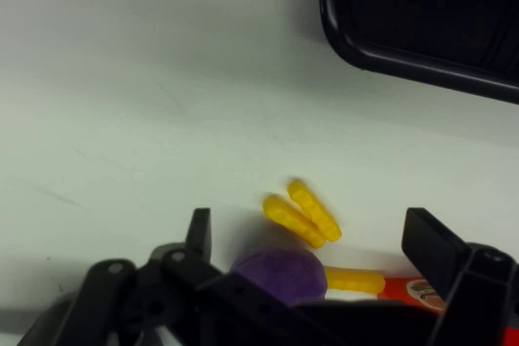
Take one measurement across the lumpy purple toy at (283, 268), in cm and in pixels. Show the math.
True size ≈ 5.2 cm
Edge pixels: (256, 252), (324, 294)
Apparent size = √((324 - 256)² + (294 - 252)²) = 80 px
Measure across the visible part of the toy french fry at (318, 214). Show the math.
True size ≈ 5.4 cm
Edge pixels: (291, 183), (338, 238)
Apparent size = √((338 - 291)² + (238 - 183)²) = 72 px
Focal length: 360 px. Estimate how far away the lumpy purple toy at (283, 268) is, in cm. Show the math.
Distance from the camera = focal length × true size / apparent size = 360 × 5.2 / 80 = 23.4 cm
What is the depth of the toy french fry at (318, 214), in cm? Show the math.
Distance from the camera = focal length × true size / apparent size = 360 × 5.4 / 72 = 27.0 cm
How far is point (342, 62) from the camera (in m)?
0.23
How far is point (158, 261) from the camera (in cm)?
11.6
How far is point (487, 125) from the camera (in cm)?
24.5
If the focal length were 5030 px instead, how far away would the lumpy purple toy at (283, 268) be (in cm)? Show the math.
Distance from the camera = focal length × true size / apparent size = 5030 × 5.2 / 80 = 326.9 cm
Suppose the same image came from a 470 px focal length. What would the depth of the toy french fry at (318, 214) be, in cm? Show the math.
Distance from the camera = focal length × true size / apparent size = 470 × 5.4 / 72 = 35.2 cm
